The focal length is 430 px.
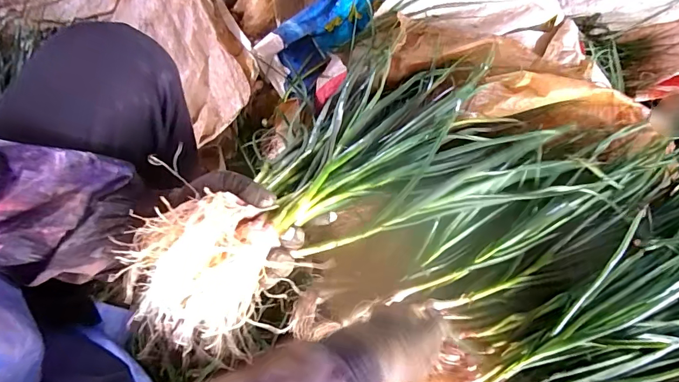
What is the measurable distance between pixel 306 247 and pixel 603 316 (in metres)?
0.356

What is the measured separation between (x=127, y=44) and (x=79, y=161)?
0.365 feet

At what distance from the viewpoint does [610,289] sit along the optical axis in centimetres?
50.7

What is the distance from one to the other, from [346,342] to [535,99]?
1.454ft

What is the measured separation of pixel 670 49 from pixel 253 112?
88.9cm

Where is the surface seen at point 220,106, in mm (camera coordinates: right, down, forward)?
(-219, -156, 788)

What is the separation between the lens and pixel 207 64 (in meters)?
0.819

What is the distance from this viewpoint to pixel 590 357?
19.82 inches

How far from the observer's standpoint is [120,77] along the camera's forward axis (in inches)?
14.52

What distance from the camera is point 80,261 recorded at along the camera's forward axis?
1.139 ft

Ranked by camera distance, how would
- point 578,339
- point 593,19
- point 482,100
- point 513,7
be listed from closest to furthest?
1. point 578,339
2. point 482,100
3. point 513,7
4. point 593,19

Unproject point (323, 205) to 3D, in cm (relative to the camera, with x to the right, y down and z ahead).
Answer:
(-1.5, 1.4, 41.4)

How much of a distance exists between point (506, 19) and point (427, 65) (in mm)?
212

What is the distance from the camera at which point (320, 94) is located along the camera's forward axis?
0.673 meters

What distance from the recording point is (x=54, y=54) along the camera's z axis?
0.375 meters

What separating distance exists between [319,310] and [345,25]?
0.478 meters

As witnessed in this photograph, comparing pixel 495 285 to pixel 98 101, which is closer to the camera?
pixel 98 101

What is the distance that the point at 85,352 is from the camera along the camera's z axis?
0.361 meters

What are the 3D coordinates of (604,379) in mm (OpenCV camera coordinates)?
(308, 218, 489)

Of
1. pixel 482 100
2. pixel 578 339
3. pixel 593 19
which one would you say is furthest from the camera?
pixel 593 19

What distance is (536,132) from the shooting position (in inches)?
22.56

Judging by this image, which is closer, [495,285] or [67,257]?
[67,257]

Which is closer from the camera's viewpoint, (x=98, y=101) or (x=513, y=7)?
(x=98, y=101)
